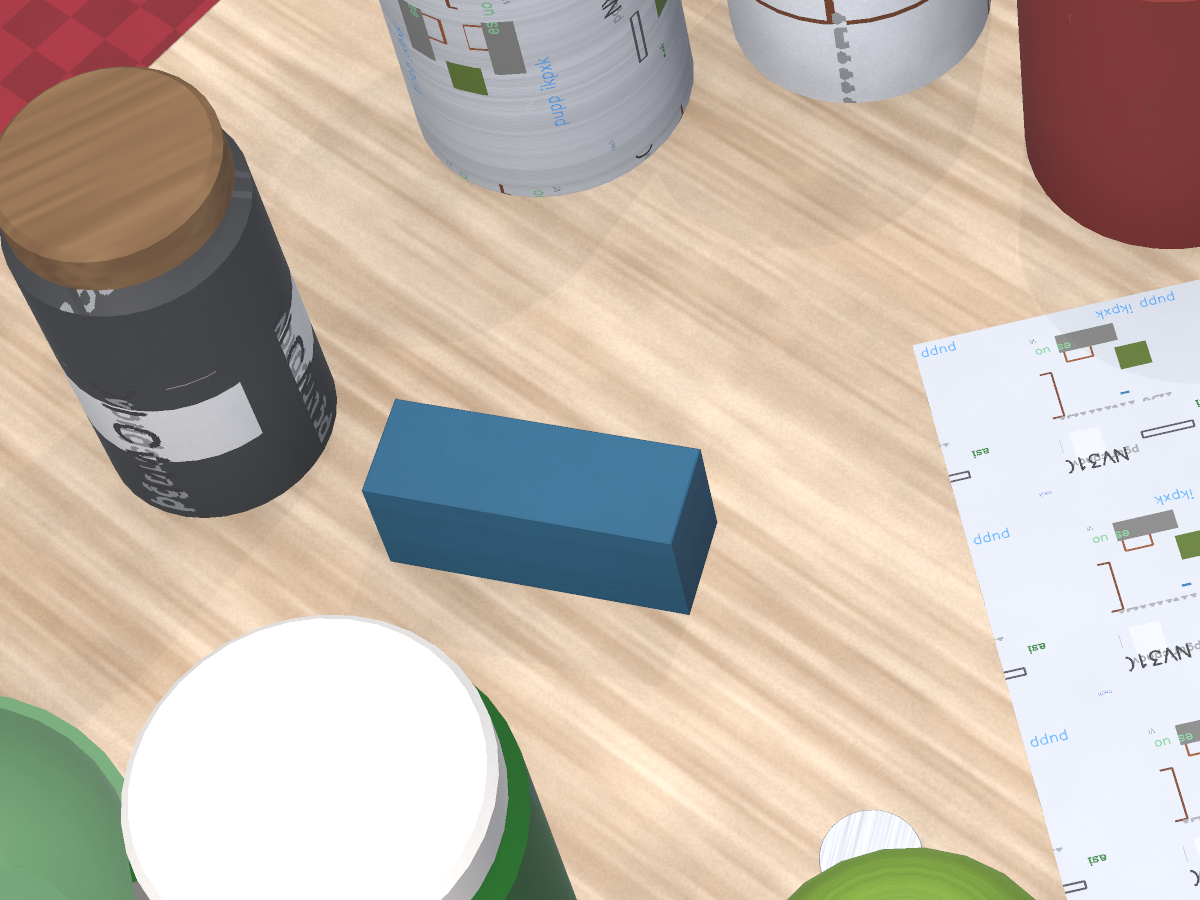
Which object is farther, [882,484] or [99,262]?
[882,484]

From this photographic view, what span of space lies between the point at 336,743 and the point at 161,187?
0.492 feet

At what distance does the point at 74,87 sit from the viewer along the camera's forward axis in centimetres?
74.1

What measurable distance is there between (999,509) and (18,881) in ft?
0.828

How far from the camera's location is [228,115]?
0.882 meters

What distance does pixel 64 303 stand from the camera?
28.82 inches

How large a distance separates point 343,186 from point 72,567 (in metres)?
0.130

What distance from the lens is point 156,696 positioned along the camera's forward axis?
788mm

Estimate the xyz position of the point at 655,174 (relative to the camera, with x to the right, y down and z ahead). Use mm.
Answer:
(15, -73, 850)

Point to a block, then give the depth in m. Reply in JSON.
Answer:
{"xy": [542, 505], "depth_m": 0.759}

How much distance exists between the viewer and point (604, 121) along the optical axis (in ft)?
2.701

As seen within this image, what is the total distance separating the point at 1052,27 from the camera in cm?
76.3

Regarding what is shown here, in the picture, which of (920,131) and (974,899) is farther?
(920,131)

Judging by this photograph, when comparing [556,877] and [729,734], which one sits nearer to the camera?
[556,877]

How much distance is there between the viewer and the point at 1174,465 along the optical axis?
2.558 feet

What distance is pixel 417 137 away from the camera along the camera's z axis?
34.18 inches

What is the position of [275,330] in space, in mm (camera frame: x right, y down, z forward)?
(-78, -29, 767)

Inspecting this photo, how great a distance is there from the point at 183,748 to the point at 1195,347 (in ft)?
0.951
